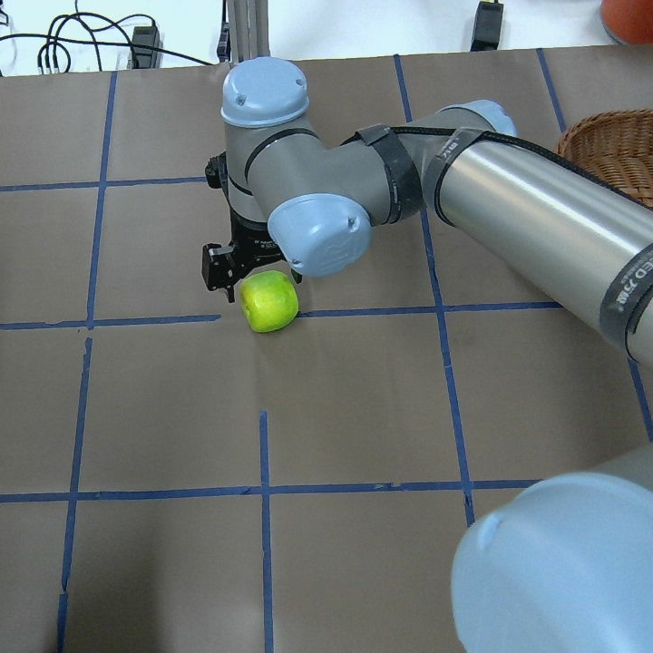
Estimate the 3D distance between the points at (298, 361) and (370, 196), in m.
0.371
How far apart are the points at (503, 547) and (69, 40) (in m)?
1.255
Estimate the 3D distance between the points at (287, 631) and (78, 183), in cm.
70.5
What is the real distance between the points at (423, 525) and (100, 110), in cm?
80.5
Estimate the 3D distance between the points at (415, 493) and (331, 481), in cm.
10.3
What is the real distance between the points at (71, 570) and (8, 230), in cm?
51.0
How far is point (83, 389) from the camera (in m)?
0.859
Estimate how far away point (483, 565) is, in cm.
23.8
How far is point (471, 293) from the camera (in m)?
0.878
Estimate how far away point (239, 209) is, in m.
0.655
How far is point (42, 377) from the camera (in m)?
0.865
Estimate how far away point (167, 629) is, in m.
0.727
